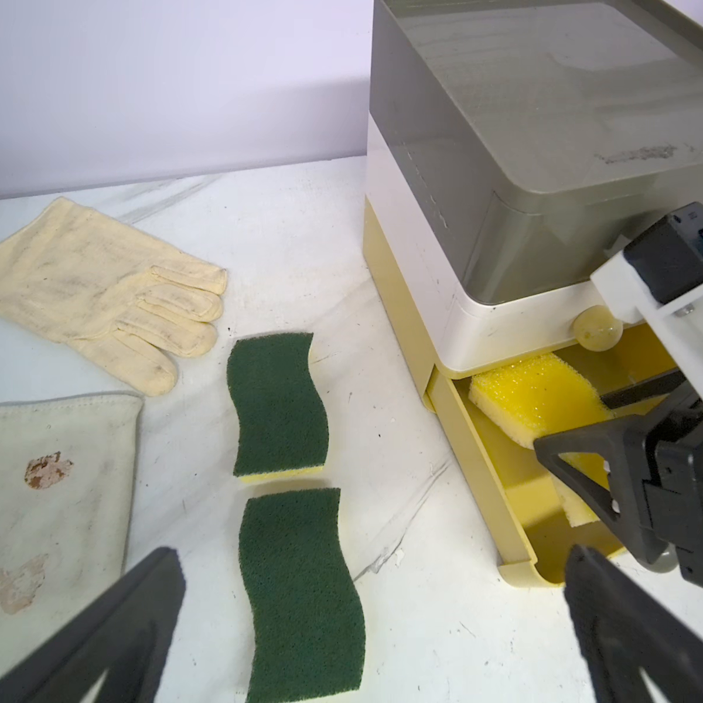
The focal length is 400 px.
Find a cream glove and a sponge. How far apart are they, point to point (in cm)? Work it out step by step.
Cream glove: at (92, 284), depth ≈ 38.1 cm
Sponge: at (307, 613), depth ≈ 24.9 cm
Gap across the image ≈ 31.4 cm
Depth gap = 38.1 - 24.9 = 13.2 cm
Distance = √(gap across the image² + depth gap²) = √(31.4² + 13.2²) = 34.1 cm
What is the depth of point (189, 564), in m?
0.28
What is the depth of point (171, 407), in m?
0.33
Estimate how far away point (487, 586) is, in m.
0.28
